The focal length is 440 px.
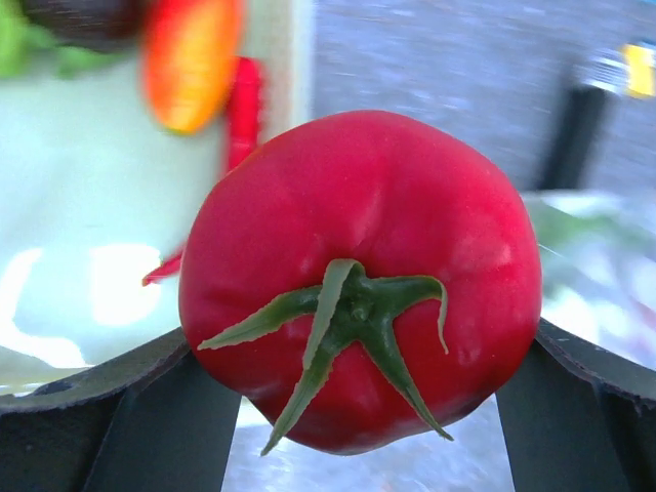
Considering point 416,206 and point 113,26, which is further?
point 113,26

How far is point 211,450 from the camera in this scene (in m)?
0.104

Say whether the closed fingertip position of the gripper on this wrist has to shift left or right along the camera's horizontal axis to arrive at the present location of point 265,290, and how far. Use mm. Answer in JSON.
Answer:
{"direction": "left", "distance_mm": 25}

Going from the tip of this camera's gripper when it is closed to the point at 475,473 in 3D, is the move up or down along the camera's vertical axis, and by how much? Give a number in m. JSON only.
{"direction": "down", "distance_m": 0.173}

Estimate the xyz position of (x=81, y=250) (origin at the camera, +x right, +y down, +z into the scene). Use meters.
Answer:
(-0.143, 0.003, 0.275)

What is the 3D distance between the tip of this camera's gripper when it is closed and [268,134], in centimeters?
17.3

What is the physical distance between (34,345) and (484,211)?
274 mm

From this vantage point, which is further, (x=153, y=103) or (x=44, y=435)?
(x=153, y=103)

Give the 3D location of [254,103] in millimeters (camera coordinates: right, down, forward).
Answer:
(-45, -89, 283)

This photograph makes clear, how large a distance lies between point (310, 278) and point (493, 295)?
35 mm

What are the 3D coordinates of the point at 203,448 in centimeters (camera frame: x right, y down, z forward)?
(-2.7, 4.4, 9.9)

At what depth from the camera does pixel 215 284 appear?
0.288 feet

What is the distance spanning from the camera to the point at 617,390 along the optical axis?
65mm

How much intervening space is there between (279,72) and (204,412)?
0.774 feet

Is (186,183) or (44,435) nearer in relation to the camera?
(44,435)

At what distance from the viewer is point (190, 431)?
0.092 metres

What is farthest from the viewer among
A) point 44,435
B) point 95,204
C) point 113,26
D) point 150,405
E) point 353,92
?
point 353,92

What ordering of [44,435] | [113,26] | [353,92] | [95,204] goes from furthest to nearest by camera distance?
[353,92], [95,204], [113,26], [44,435]

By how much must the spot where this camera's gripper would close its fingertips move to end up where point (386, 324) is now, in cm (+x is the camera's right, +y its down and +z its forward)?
(-0.3, -0.5, -6.8)

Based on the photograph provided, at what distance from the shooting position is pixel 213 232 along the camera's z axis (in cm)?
9.0

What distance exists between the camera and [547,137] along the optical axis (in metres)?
0.402

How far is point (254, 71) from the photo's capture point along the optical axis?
284 millimetres

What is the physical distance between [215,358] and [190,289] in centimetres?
1.5

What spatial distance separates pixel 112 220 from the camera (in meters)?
0.281

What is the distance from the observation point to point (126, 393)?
74 millimetres

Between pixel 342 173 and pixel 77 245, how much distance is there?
24.1cm

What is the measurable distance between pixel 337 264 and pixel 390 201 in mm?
16
